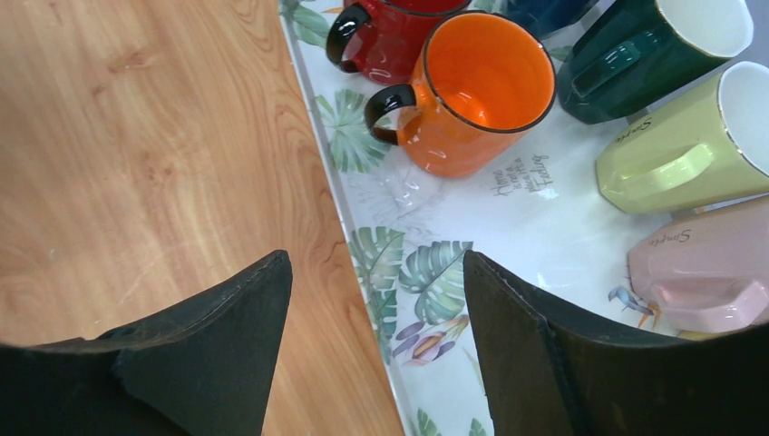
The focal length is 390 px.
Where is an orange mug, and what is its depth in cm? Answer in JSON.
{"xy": [476, 95], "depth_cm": 30.4}
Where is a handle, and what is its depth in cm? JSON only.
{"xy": [671, 174], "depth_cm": 23.1}
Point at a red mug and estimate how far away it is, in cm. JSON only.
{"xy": [380, 31], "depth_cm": 25.2}
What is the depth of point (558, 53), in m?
0.368
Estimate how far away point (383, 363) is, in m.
0.271
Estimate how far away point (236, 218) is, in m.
0.275
